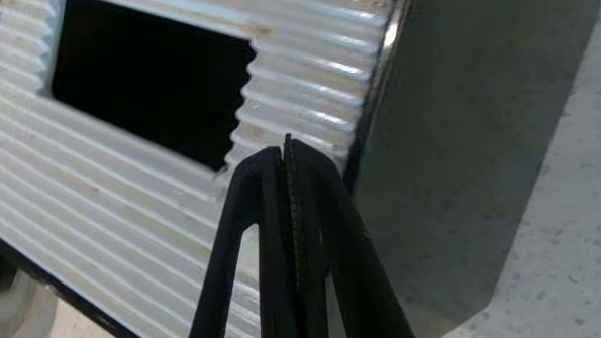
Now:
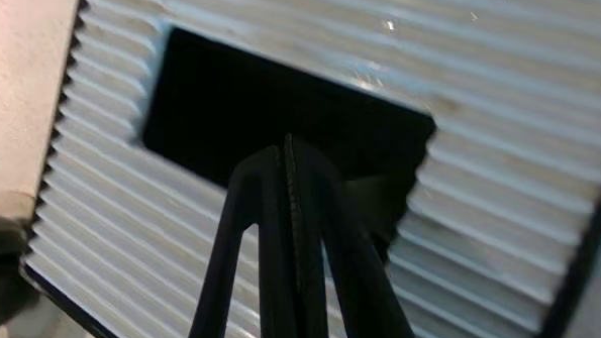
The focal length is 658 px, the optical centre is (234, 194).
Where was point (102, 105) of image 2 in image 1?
[17, 65]
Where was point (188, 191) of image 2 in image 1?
[91, 133]
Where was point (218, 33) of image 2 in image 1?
out of view
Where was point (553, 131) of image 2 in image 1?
[332, 41]
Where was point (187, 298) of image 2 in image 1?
[87, 221]
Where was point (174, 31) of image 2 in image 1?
out of view
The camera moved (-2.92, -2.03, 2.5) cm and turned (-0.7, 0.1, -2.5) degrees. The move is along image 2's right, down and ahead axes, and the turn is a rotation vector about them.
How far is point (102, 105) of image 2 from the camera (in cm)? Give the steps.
Same point in image 1: (17, 65)
Lens distortion: small
Corrected for the turn = (17, 65) rotated by (0.7, -0.1, 2.5) degrees = (21, 47)
Parallax in x = 21 − 102 = -81 px
Pixels from centre = 21 − 234 = -213 px
Depth = (focal length × move right − pixels from centre × move ahead) / parallax = (658 × (-2.92) − (-213) × 2.5) / (-81) = (-1921.36 − (-532.5)) / (-81) = -1388.86 / (-81) = 17.1 cm
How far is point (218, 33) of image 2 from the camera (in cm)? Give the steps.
Same point in image 1: out of view, so can't triangulate
Depth ≈ 14.2 cm
